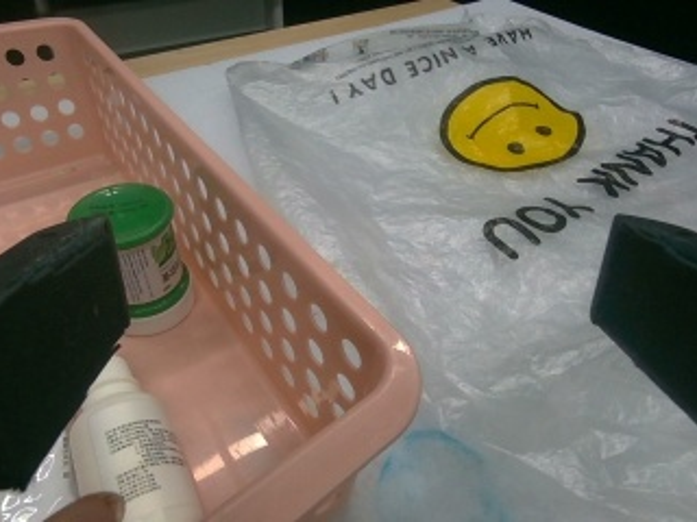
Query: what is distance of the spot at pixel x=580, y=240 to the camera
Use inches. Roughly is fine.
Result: Its depth is about 11 inches.
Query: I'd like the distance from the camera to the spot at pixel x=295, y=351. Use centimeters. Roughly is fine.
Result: It's roughly 16 centimeters from the lens.
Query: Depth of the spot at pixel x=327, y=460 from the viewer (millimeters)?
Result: I'd estimate 92 millimeters.
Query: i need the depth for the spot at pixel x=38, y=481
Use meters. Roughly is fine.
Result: Close to 0.16 meters.
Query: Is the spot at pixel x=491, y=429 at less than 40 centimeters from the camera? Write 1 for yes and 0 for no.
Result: 1
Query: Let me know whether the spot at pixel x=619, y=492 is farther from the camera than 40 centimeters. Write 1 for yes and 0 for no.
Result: 0
